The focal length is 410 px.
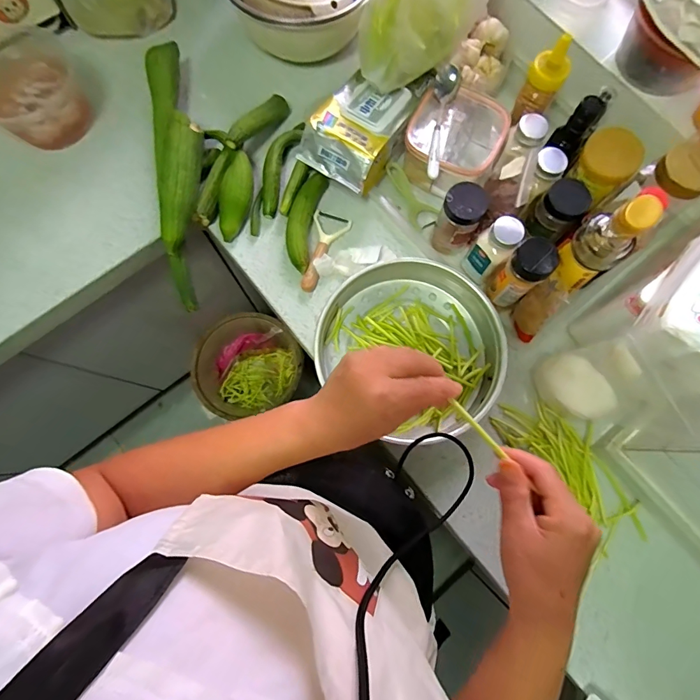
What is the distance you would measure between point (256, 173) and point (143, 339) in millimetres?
442

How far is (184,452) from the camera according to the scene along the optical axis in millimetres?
355

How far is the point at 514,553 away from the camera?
0.296 meters

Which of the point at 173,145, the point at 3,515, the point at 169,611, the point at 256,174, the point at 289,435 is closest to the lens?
the point at 169,611

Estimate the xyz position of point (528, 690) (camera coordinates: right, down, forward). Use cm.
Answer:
(12.4, 23.6, 28.2)

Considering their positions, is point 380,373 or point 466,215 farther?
point 466,215

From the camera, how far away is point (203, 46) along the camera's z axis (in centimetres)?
79.0

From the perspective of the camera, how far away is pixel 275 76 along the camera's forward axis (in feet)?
2.373

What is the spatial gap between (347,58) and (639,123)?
0.482 metres

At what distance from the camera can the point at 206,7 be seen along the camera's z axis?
0.769 metres

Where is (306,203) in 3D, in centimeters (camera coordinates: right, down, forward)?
(-6.8, -23.0, 63.7)

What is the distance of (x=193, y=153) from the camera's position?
61.6 cm

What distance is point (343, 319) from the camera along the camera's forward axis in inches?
24.58

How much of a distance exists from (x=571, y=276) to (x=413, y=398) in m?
0.337

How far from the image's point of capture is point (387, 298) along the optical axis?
635mm

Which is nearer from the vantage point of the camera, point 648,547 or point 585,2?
point 648,547

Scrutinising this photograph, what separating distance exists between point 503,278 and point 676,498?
0.384m

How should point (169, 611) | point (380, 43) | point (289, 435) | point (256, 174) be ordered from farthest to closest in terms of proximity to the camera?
point (256, 174), point (380, 43), point (289, 435), point (169, 611)

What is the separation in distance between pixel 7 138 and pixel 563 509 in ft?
3.060

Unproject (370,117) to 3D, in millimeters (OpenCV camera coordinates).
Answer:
(30, -340, 596)

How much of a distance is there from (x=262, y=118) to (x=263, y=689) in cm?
71.2

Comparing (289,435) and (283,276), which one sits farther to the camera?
(283,276)

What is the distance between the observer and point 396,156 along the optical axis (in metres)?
0.671
